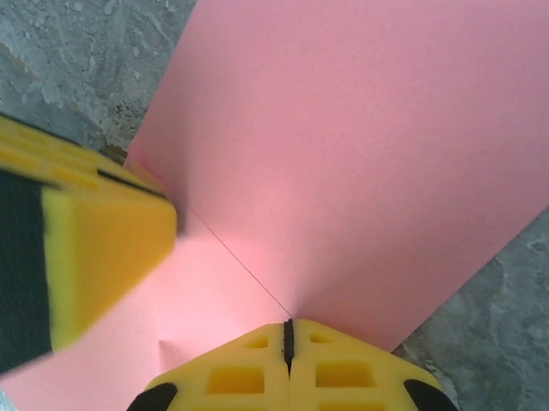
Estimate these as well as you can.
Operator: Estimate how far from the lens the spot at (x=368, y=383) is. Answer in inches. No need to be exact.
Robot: The spot at (x=368, y=383) sits 3 inches from the camera.
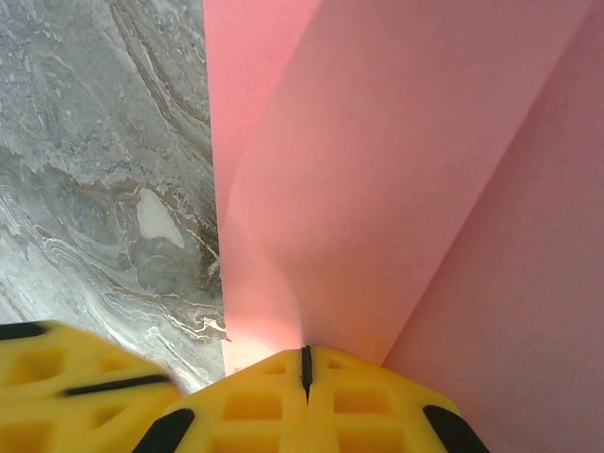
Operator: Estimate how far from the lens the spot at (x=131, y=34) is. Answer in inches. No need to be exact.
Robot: The spot at (x=131, y=34) sits 4 inches from the camera.
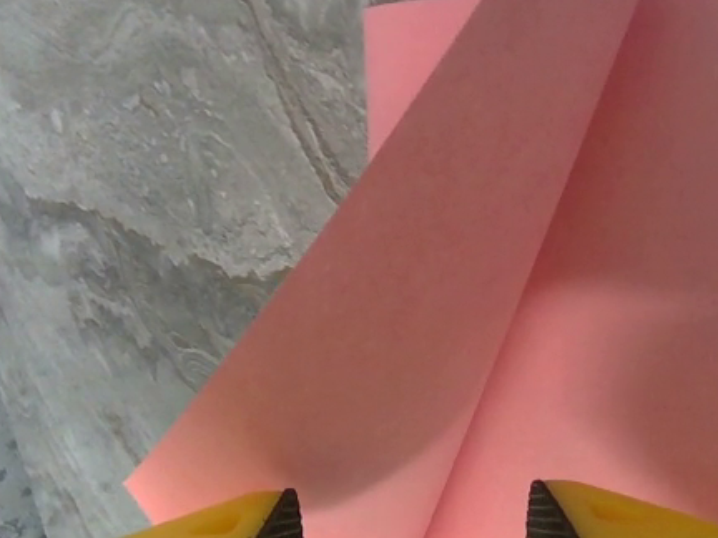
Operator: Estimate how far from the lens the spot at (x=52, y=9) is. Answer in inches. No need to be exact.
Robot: The spot at (x=52, y=9) sits 10 inches from the camera.
